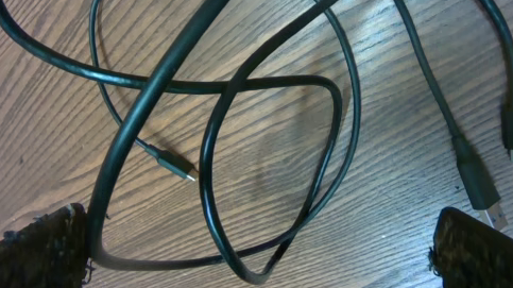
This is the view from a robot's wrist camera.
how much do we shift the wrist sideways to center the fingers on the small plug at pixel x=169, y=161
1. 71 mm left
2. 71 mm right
1.
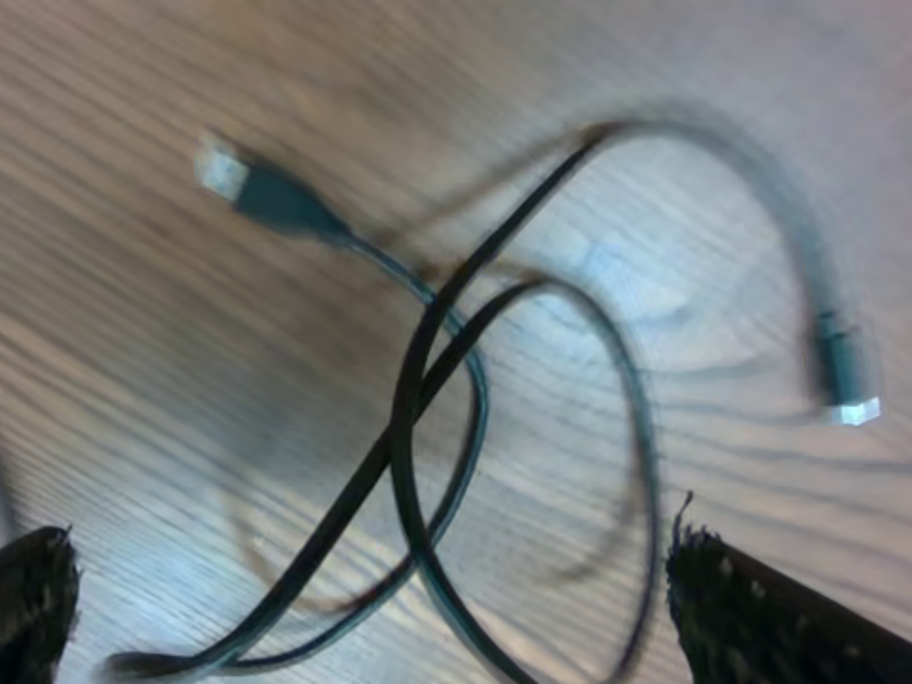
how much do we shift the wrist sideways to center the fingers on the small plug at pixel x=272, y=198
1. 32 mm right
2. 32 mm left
2.
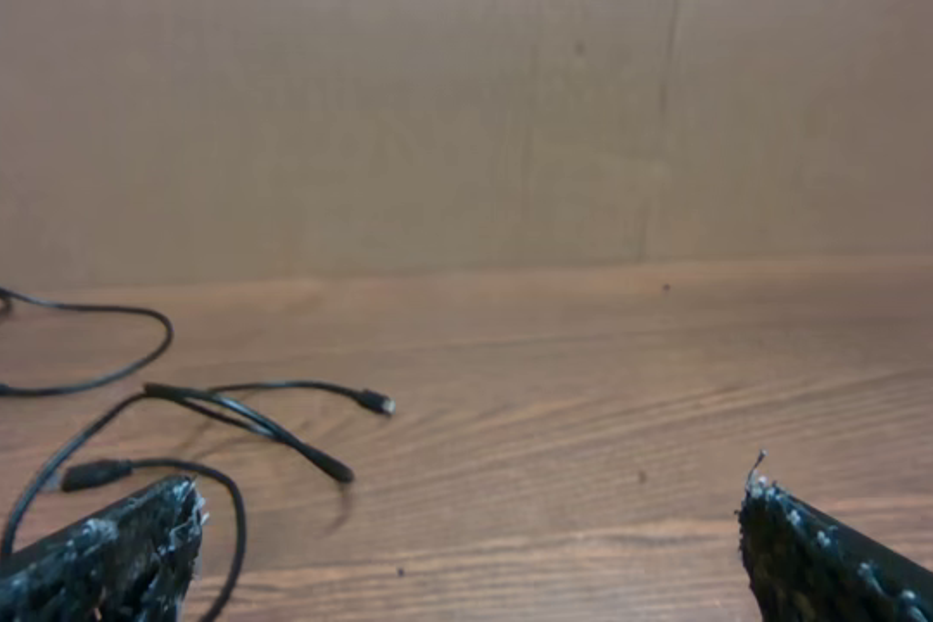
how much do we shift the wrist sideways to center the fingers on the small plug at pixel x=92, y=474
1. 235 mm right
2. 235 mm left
2.
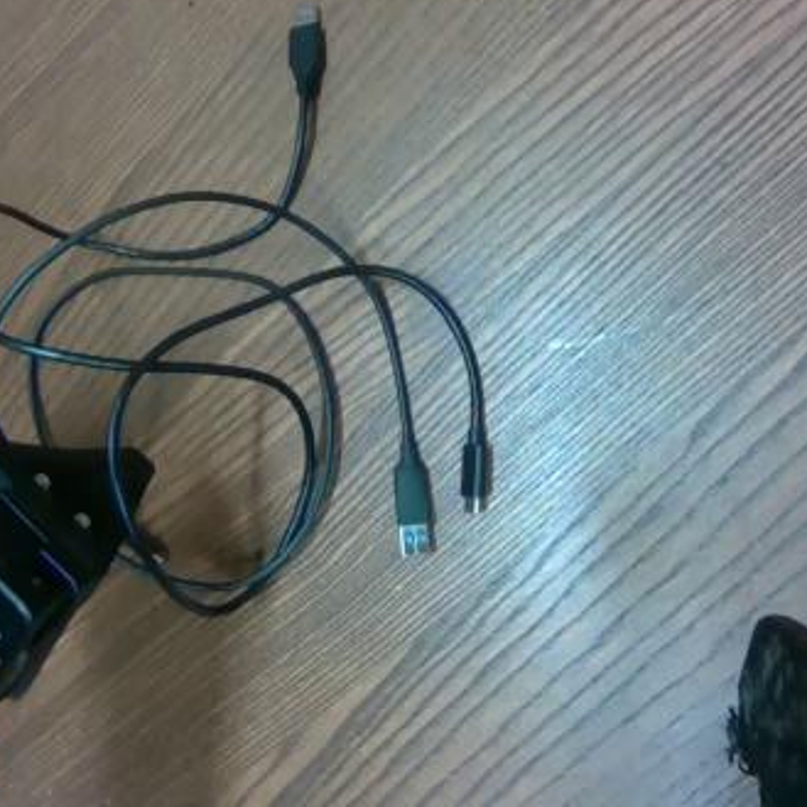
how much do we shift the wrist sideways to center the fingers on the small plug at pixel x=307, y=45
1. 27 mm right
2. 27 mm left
2.
